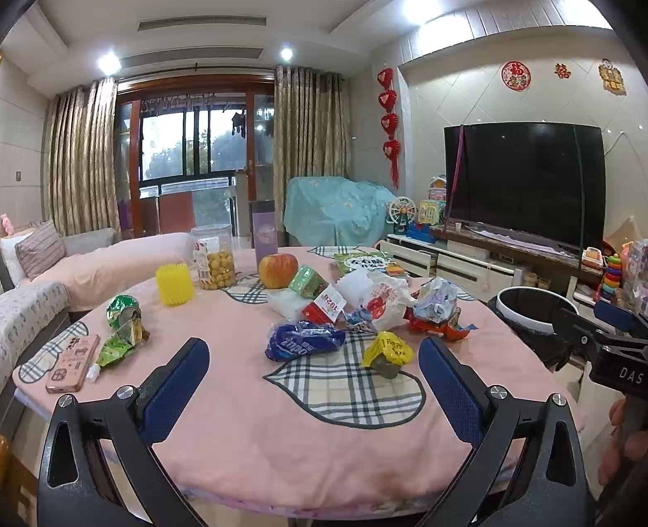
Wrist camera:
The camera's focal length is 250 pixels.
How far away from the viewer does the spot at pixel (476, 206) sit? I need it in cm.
Looks like 149.6 centimeters.
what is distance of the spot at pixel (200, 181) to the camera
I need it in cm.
It's 355.2 centimeters away.
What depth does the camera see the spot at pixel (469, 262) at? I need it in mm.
1418 millimeters from the camera.
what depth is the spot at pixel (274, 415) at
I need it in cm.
It's about 22.7 centimeters away.
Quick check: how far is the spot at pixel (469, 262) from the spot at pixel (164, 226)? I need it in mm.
That's roughly 3935 millimeters.
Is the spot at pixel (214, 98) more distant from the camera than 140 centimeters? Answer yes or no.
yes
